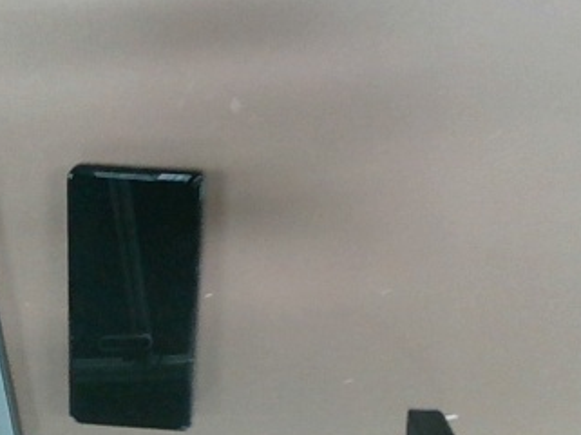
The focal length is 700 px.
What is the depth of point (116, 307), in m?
0.388
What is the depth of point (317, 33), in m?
0.351
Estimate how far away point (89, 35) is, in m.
0.349
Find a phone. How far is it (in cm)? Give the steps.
Location: (136, 296)
Endpoints: (70, 294), (198, 300)
Size in the image = √((198 − 70)² + (300 − 294)²) = 128 px
Actual size ≈ 7.1 cm
Distance from the camera = focal length × actual size / size in the image = 700 × 7.1 / 128 = 38.8 cm
